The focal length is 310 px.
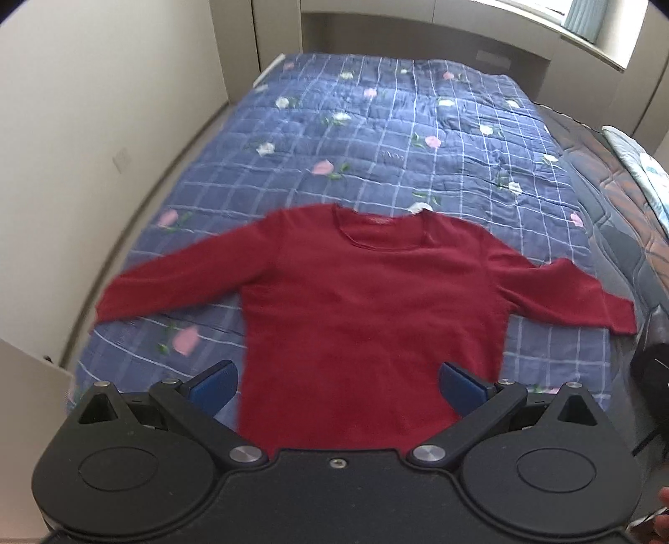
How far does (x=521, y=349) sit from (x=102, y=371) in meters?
0.71

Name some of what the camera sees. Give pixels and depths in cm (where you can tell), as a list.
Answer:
- blue checked quilt [376,137]: 71.6 cm
- red long-sleeved sweater [372,318]: 47.6 cm
- wall [83,125]

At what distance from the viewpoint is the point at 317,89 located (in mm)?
852

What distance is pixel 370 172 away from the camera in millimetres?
647

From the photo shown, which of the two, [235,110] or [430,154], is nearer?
[430,154]

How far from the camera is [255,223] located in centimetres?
56.7

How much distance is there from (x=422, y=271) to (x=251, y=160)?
46.5 cm

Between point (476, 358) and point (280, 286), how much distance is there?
0.32 meters

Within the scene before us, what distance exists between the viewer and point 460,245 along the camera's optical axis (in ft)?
1.75

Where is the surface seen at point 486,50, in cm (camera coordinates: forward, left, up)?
(144.8, -95.9, 157.9)

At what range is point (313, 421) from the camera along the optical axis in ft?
1.27

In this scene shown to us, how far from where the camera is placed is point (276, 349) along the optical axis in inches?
17.57

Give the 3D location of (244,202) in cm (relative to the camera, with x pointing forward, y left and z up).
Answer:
(60.1, 19.3, 17.7)

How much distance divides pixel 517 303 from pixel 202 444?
0.53 meters

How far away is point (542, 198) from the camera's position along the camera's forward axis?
0.62 metres

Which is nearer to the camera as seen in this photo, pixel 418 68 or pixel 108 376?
pixel 108 376

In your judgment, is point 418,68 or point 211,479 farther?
point 418,68

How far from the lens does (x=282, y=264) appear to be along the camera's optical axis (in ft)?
1.69
